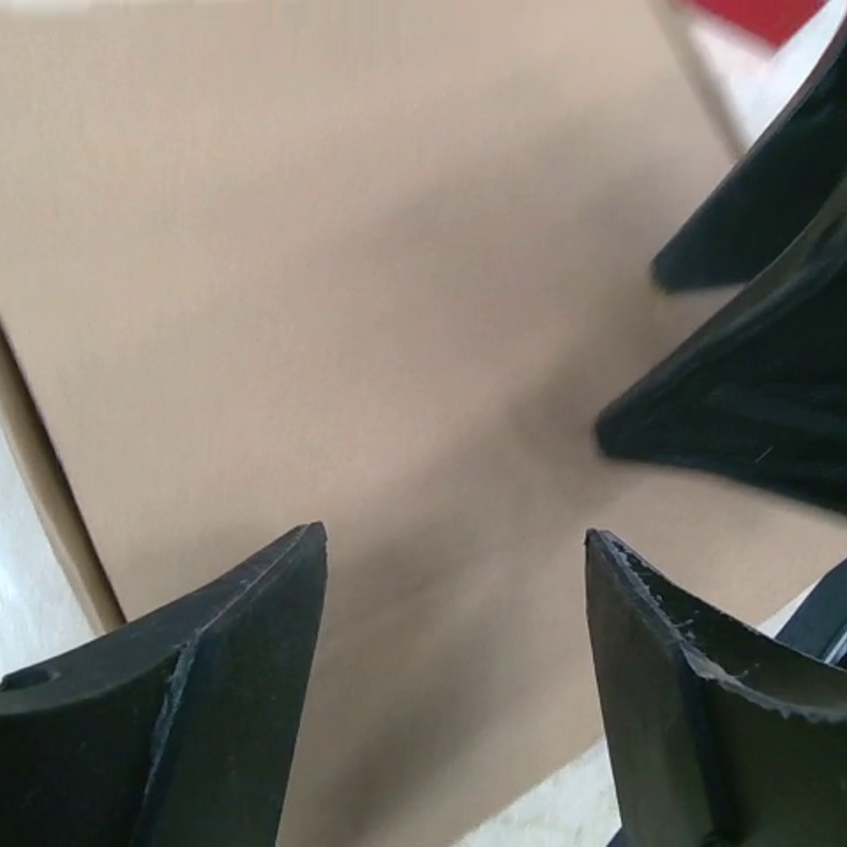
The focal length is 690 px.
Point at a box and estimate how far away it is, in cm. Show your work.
Position in the image: (309, 256)
Edges: (43, 479), (645, 271)
Size in pixels = sqrt((645 - 43)^2 + (479 - 271)^2) = 637 px
True size: about 18.2 cm
Depth = focal length * true size / size in pixels = 690 * 18.2 / 637 = 19.7 cm
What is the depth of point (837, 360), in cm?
12.7
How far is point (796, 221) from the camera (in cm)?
19.9
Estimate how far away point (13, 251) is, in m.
0.158
